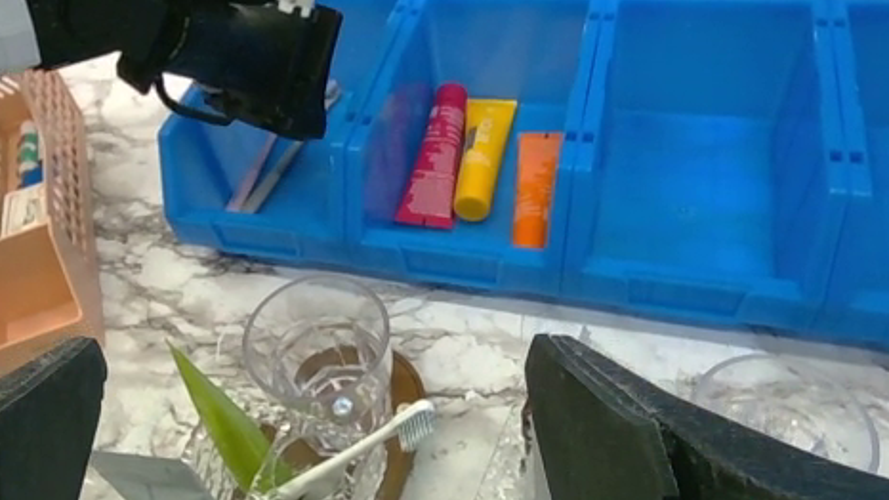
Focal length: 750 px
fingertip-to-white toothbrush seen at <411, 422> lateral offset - right by 3.6 centimetres
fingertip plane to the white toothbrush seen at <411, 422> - 7.4 centimetres
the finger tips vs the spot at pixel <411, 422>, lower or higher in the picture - higher
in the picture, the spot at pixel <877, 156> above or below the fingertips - above
